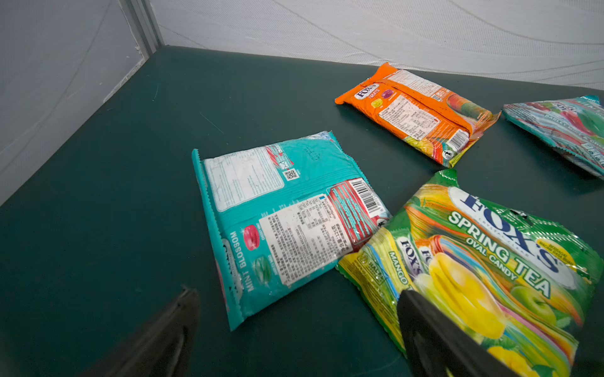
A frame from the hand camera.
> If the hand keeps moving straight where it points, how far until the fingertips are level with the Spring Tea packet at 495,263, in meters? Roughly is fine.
~0.05 meters
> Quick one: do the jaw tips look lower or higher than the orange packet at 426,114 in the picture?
Lower
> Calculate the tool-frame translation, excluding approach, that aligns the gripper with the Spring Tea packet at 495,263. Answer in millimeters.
141 millimeters right; 29 millimeters down
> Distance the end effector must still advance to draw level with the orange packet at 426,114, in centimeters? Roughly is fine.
~21 centimeters
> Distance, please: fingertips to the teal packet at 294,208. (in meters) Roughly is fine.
~0.08 meters
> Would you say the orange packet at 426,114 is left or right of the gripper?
Right
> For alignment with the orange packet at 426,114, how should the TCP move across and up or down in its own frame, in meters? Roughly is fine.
0.16 meters right; 0.04 meters up
